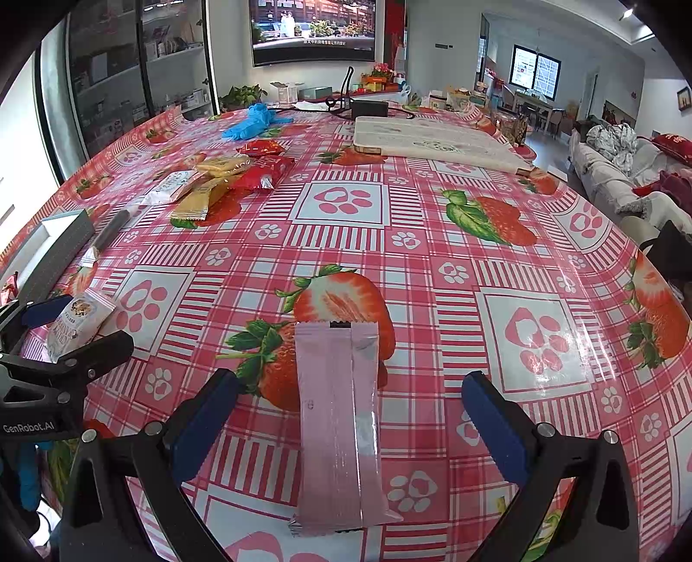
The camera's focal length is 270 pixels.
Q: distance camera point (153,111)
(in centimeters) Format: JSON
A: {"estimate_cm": 99.4}
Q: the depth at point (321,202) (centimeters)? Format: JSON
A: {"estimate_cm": 20.6}
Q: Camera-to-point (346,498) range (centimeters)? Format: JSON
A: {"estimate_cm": 7.0}
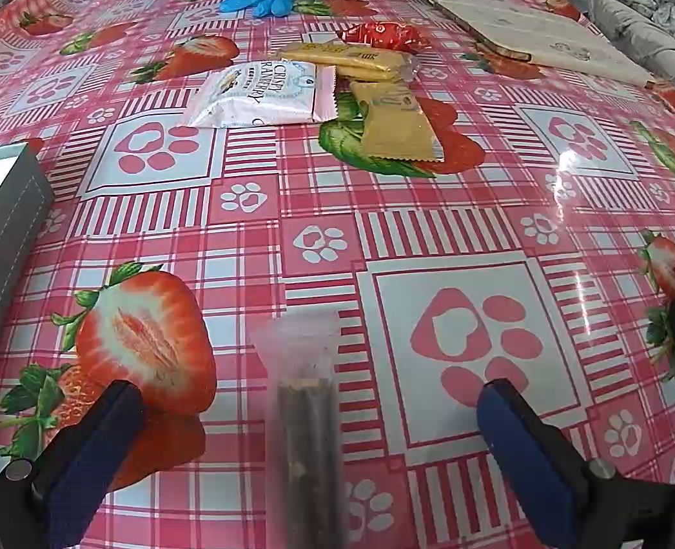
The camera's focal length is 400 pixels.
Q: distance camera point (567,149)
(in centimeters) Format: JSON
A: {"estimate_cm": 19.9}
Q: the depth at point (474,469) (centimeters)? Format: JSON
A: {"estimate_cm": 10.0}
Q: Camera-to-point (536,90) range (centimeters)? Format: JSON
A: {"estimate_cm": 24.4}
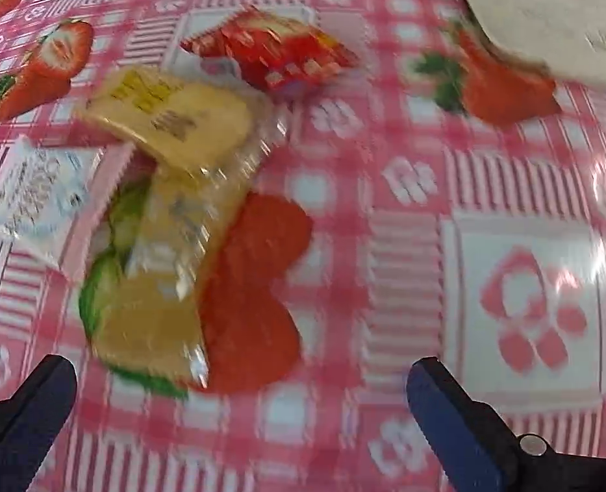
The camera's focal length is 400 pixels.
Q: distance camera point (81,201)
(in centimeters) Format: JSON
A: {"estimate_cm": 12.7}
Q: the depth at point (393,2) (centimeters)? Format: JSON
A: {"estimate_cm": 18.6}
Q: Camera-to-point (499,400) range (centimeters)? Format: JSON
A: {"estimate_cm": 11.4}
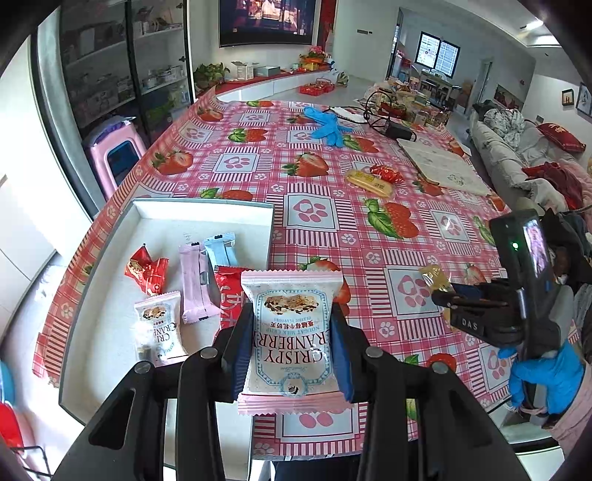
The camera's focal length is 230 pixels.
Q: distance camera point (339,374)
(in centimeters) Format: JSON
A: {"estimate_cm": 8.2}
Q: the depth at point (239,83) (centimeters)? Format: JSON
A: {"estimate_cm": 169.1}
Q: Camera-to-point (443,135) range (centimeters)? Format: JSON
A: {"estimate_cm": 56.7}
